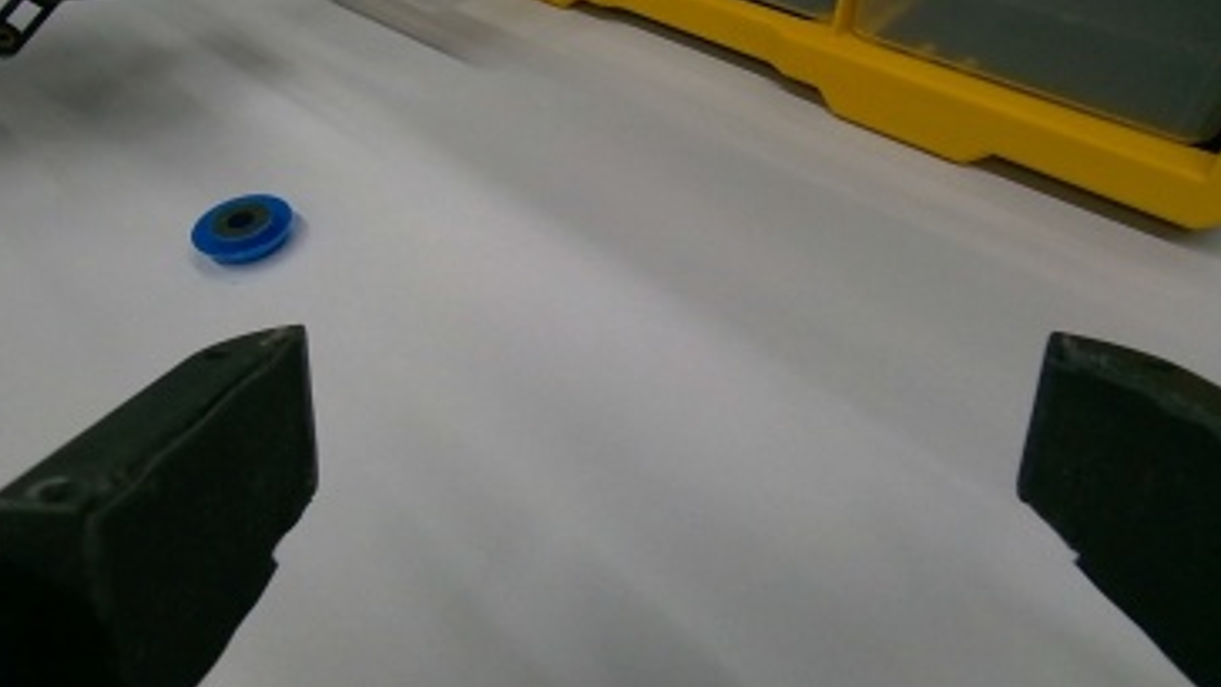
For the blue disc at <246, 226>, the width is 2.7 cm.
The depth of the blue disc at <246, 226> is 21.9 cm.
